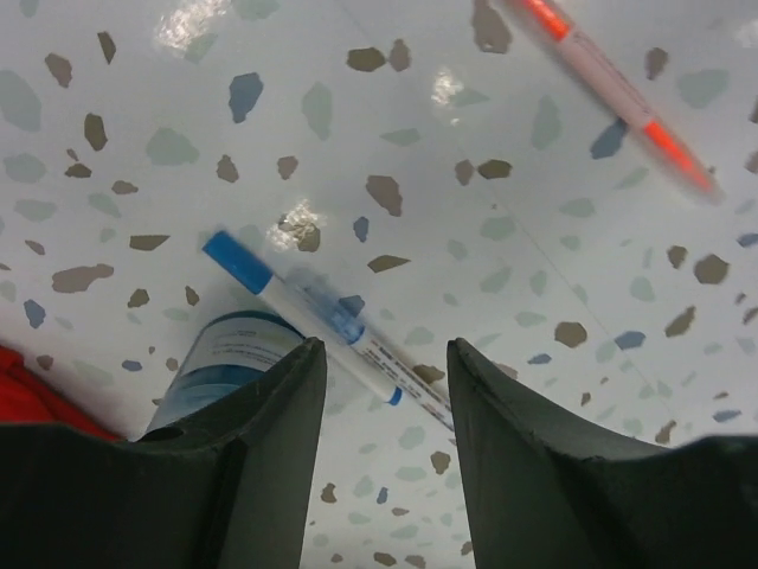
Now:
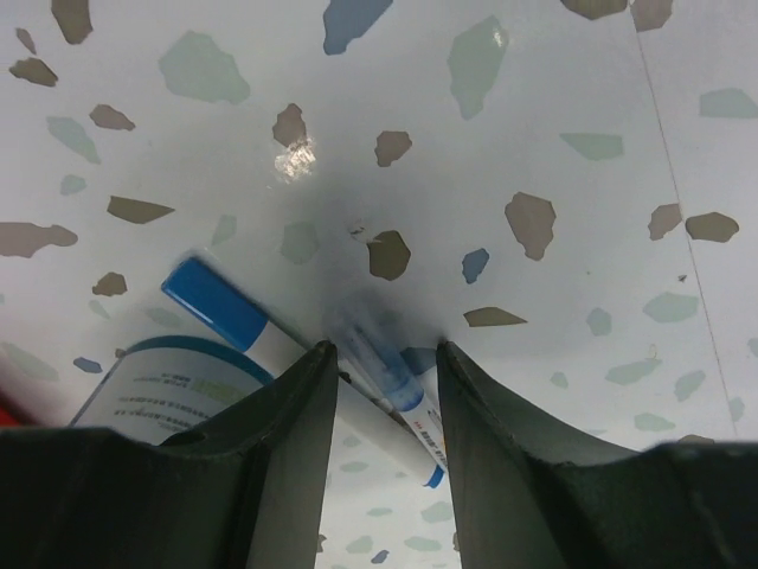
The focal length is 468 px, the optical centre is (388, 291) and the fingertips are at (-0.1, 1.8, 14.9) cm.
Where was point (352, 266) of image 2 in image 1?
[287, 247]
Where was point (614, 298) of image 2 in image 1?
[458, 230]
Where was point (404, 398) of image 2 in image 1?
[349, 333]
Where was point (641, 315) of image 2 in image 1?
[481, 238]
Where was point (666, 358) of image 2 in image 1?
[513, 265]
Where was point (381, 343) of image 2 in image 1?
[324, 297]
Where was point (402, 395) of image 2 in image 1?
[347, 330]
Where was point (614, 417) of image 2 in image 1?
[502, 321]
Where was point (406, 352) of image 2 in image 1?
[341, 301]
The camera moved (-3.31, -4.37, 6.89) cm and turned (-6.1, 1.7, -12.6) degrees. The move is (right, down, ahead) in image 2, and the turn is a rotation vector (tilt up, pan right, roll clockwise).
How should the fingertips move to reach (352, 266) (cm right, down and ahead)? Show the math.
Match in image 1: (287, 247)
Lens distortion: small
Corrected for the turn = (287, 247) rotated by (6.1, -1.7, 12.6) degrees = (288, 173)
Disparity in y = 173 - 266 = -93 px
Pixels from centre = 173 - 291 = -118 px
Depth = (focal length * move down - pixels from centre * move ahead) / disparity = (468 * (-4.37) - (-118) * 6.89) / (-93) = (-2045.16 - (-813.02)) / (-93) = -1232.14 / (-93) = 13.2 cm
Right of the camera = (x - centre x) * depth / focal length = (352 - 388) * 13.2 / 468 = -1.0 cm
Down from the camera = (y - centre y) * depth / focal length = (266 - 291) * 13.2 / 468 = -0.7 cm
Offset = (right, down, depth) - fingertips = (-1.0, -0.7, 13.2) - (-0.1, 1.8, 14.9) = (-0.9, -2.5, -1.7) cm
If I closed now, would that point be between the fingertips? no
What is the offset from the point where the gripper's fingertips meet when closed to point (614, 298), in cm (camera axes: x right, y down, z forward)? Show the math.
Match in image 1: (458, 230)
Lens distortion: small
Corrected for the turn = (458, 230) rotated by (6.1, -1.7, 12.6) degrees = (462, 195)
Disparity in x = 462 - 614 = -152 px
Pixels from centre = 462 - 388 = 74 px
Depth = (focal length * move right - pixels from centre * move ahead) / disparity = (468 * (-3.31) - 74 * 6.89) / (-152) = (-1549.08 - 509.86) / (-152) = -2058.94 / (-152) = 13.5 cm
Right of the camera = (x - centre x) * depth / focal length = (614 - 388) * 13.5 / 468 = 6.5 cm
Down from the camera = (y - centre y) * depth / focal length = (298 - 291) * 13.5 / 468 = 0.2 cm
Offset = (right, down, depth) - fingertips = (6.5, 0.2, 13.5) - (-0.1, 1.8, 14.9) = (6.6, -1.6, -1.4) cm
If I closed now, would that point be between the fingertips? no
